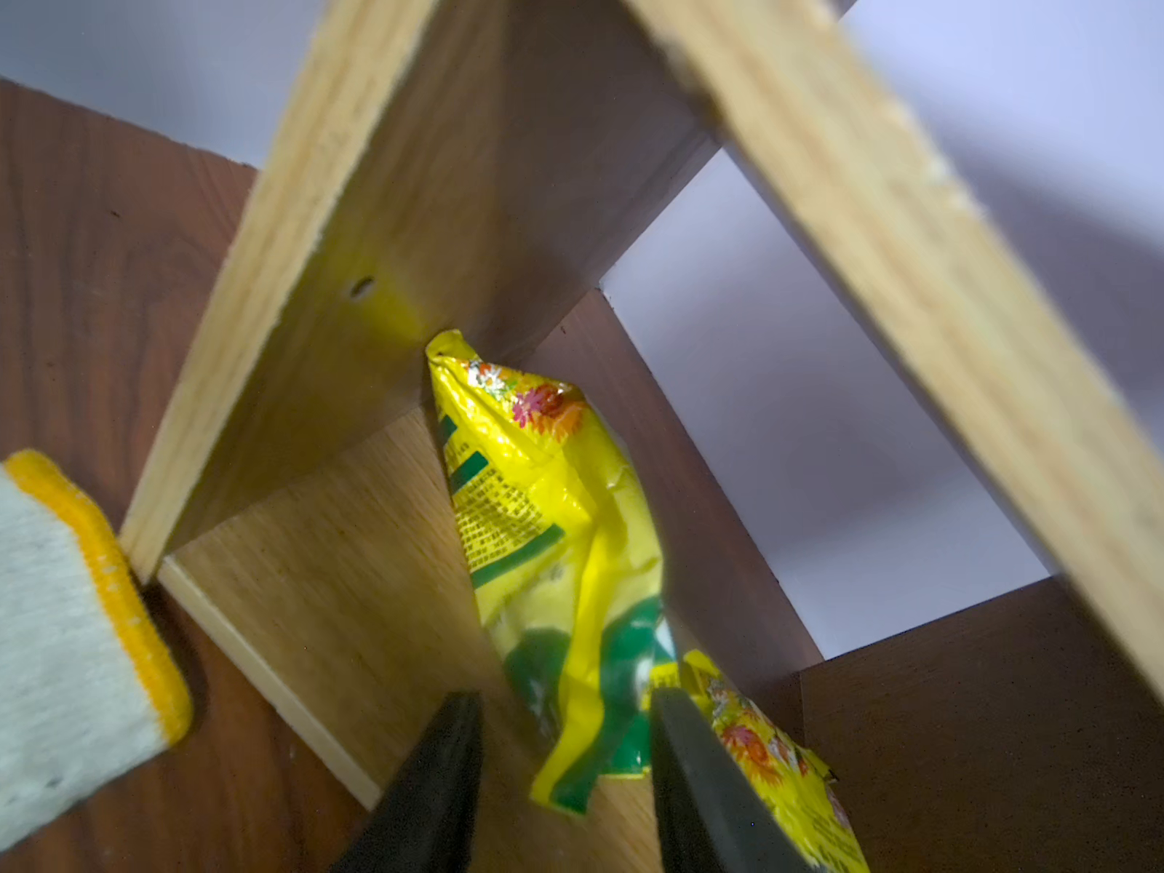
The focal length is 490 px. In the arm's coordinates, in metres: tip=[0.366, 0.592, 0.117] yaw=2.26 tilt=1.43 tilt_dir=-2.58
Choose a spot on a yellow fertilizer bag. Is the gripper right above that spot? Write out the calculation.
Yellow fertilizer bag: pixel (555, 525)
Going straight down, the gripper lands at: (564, 721)
Error right in the picture ~ 0.009 m
Error up in the picture ~ 0.060 m
Picture right, in the arm's axes = (cos(yaw), sin(yaw)) = (cos(2.26), sin(2.26)) = (-0.636, 0.772)
Picture up, in the arm's axes = (-sin(yaw), cos(yaw)) = (-0.772, -0.636)
Move = error right * picture right + error up * picture up = 0.009 * (-0.636, 0.772) + 0.060 * (-0.772, -0.636) = (-0.052, -0.031) m
Target = tip + move = (0.366, 0.592) + (-0.052, -0.031) = (0.314, 0.561) m
Distance to move = sqrt((-0.052)**2 + (-0.031)**2) = 0.061 m
Lined up (within 0.02 m)? 0.061 >= 0.02, so no
